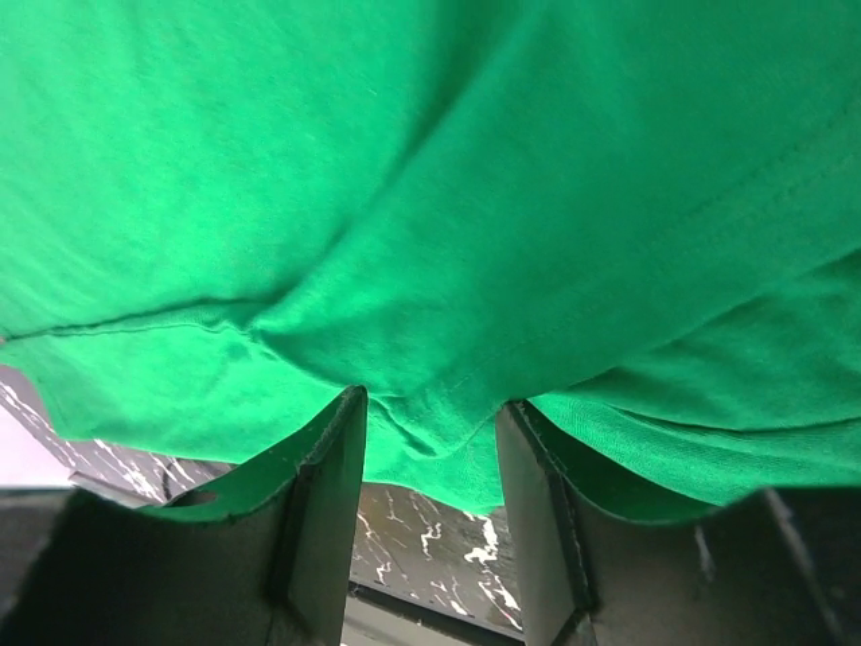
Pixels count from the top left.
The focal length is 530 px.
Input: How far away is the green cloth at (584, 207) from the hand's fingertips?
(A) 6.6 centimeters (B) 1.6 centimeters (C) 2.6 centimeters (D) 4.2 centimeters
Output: (A) 6.6 centimeters
